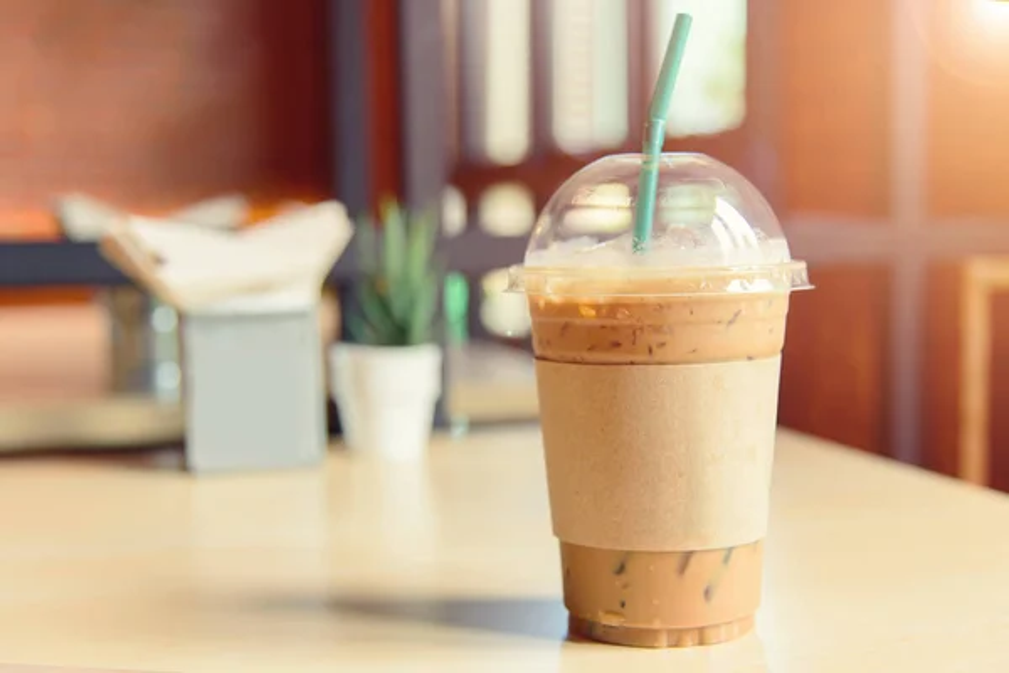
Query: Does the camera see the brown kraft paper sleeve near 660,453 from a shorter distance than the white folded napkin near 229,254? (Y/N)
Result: Y
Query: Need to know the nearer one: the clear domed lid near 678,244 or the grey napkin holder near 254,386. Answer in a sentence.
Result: From the camera's viewpoint, the closer of the clear domed lid near 678,244 and the grey napkin holder near 254,386 is the clear domed lid.
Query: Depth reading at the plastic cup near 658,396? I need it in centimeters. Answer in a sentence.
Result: The z-distance from the camera to the plastic cup near 658,396 is 66.9 centimeters.
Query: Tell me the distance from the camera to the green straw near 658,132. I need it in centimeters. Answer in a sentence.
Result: The z-distance from the camera to the green straw near 658,132 is 68.0 centimeters.
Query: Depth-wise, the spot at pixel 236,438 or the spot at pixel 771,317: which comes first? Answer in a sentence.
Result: In the depth comparison of the spot at pixel 236,438 and the spot at pixel 771,317, the closer one is the spot at pixel 771,317.
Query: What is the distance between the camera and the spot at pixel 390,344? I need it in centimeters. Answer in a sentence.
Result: The spot at pixel 390,344 sits 110.5 centimeters from the camera.
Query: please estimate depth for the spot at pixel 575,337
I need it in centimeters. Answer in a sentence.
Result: Seen from the camera, the spot at pixel 575,337 lies at a depth of 68.0 centimeters.
